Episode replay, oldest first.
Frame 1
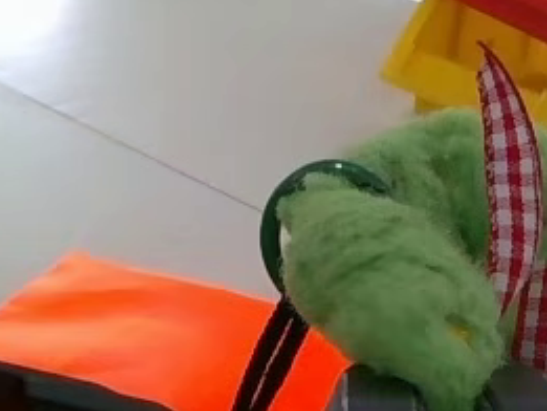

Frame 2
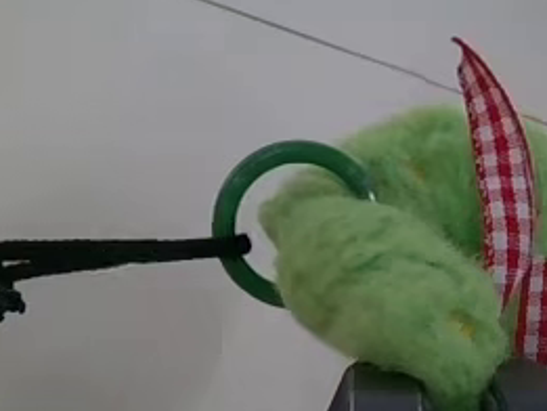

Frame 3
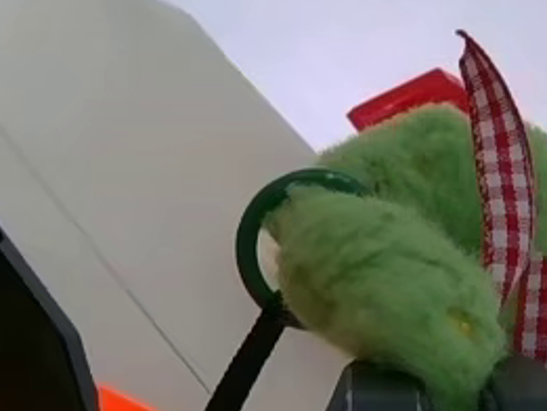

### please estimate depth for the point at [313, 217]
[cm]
9.7

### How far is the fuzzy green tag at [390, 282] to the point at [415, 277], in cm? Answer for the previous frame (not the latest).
0.3

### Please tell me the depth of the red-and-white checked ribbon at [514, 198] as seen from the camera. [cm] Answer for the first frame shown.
10.3

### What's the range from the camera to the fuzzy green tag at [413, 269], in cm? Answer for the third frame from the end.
8.4

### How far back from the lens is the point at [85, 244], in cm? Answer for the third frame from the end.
38.4

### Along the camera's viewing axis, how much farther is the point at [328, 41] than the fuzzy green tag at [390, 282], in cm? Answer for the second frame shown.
22.3

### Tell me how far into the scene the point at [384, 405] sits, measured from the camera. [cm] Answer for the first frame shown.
7.3

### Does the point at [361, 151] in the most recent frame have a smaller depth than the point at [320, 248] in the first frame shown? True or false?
false

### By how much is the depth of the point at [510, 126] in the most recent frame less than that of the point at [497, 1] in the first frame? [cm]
34.5

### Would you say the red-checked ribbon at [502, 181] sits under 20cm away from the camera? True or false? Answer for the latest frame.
true

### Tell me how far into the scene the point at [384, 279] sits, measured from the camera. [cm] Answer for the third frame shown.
8.6

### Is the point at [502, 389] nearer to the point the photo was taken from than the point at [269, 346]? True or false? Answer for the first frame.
true

